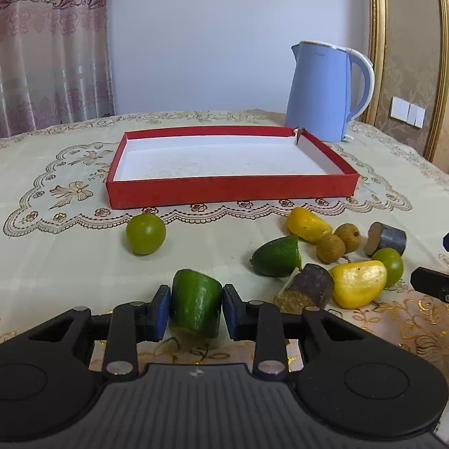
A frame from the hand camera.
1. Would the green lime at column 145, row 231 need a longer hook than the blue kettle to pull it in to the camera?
no
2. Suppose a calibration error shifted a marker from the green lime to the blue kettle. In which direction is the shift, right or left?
right
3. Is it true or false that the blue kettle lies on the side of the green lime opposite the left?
true
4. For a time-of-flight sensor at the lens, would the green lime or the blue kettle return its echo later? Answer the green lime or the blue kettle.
the blue kettle
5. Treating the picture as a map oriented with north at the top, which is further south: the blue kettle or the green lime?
the green lime
